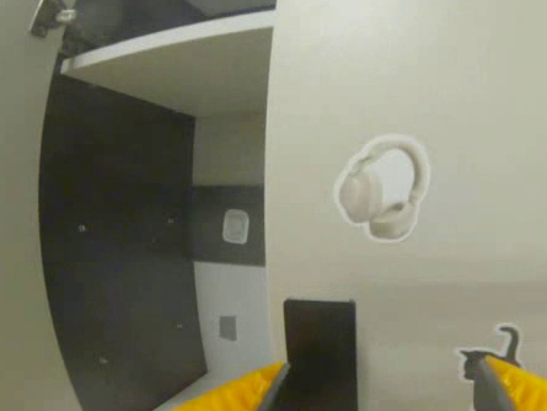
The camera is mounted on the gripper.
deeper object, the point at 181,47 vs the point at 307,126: the point at 181,47
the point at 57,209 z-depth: 33.1 centimetres
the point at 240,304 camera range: 55.0 centimetres
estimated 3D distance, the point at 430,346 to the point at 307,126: 13.7 centimetres
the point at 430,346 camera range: 17.0 centimetres
